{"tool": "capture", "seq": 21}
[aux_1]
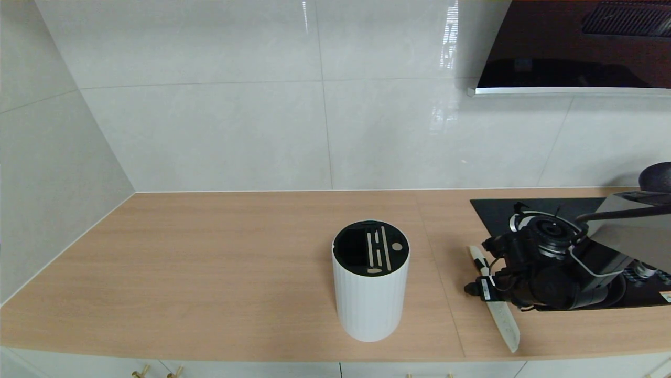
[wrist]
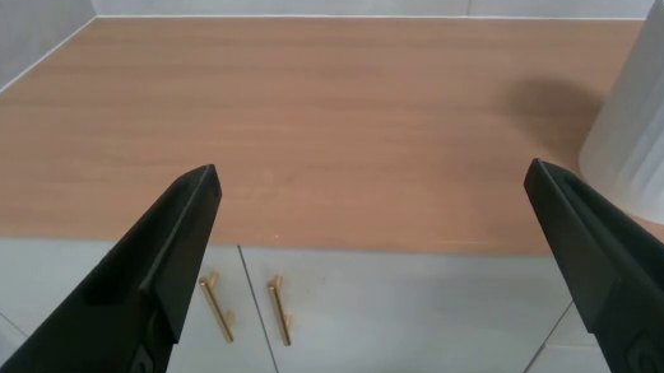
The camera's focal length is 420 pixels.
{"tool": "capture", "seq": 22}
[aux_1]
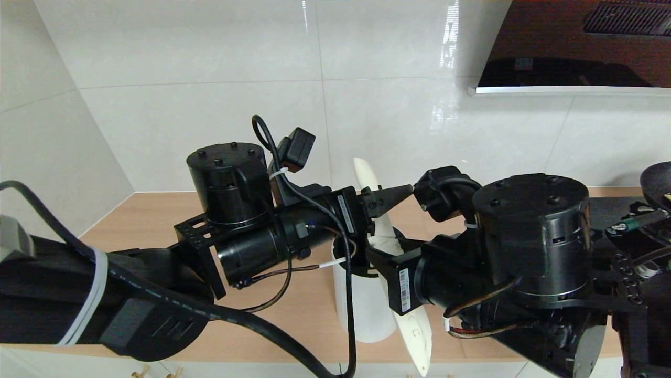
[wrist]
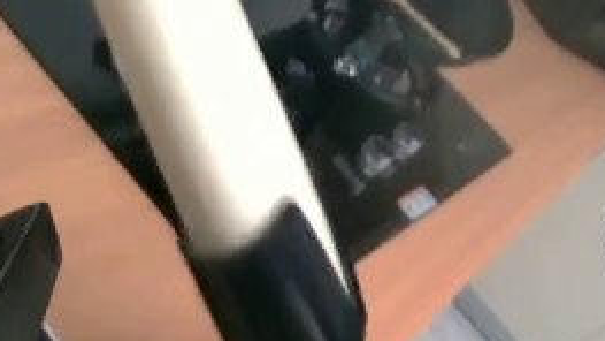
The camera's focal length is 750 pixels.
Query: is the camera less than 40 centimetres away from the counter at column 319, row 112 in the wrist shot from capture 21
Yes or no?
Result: No
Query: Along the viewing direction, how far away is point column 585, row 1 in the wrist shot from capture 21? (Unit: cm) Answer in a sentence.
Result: Its depth is about 82.0 centimetres.
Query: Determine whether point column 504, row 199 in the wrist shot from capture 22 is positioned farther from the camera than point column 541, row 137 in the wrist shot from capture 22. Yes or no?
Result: No
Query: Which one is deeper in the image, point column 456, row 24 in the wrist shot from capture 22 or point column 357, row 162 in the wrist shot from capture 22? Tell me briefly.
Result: point column 456, row 24 in the wrist shot from capture 22
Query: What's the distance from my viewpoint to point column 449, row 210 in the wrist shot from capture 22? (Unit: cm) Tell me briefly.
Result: Roughly 90.8 centimetres from the viewpoint.
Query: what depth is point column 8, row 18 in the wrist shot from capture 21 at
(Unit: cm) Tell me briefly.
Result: Close to 72.2 centimetres.
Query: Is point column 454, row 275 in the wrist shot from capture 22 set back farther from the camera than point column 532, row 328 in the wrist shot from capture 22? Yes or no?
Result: No
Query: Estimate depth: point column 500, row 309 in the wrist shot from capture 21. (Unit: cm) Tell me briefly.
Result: About 51.5 centimetres.
